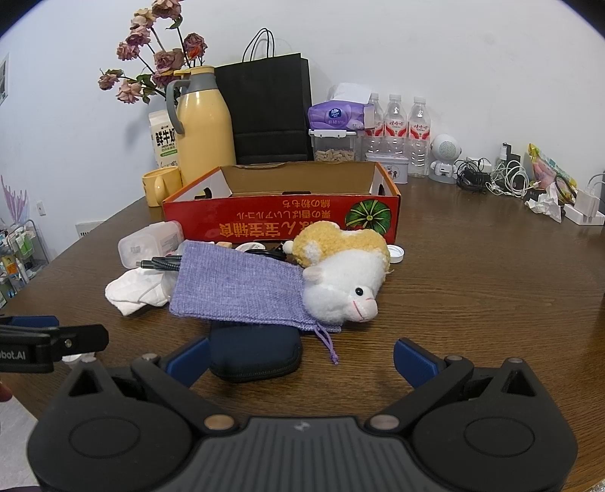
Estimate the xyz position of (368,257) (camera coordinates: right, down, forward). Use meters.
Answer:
(0.057, -0.014, 0.241)

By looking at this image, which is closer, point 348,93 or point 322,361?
point 322,361

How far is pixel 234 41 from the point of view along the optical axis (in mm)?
597

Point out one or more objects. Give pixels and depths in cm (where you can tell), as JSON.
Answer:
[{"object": "clear lidded box", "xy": [151, 238]}, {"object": "plush hamster", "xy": [340, 279], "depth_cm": 21.9}, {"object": "dark navy case", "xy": [257, 351], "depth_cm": 19.8}, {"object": "crumpled white tissue", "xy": [132, 291], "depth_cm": 26.9}, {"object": "open red cardboard box", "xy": [280, 219], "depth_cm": 35.7}, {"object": "purple cloth pouch", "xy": [238, 288], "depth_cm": 23.4}]

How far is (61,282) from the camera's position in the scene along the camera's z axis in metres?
0.338

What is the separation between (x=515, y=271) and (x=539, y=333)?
12.1 cm

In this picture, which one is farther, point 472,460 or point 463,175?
point 463,175

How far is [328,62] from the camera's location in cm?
60.2

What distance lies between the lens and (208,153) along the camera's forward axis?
1.850 feet

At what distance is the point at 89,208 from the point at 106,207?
14.8 cm

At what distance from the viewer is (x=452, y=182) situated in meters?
0.653

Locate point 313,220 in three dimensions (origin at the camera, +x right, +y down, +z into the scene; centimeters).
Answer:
(1.3, -6.8, 35.2)

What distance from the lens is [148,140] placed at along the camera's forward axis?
814 mm

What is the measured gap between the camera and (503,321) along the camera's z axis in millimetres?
232

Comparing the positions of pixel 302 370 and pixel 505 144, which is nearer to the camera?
pixel 302 370

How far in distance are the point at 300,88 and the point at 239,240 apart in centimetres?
43.5

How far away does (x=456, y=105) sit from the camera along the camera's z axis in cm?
58.7

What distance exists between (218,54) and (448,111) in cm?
68.2
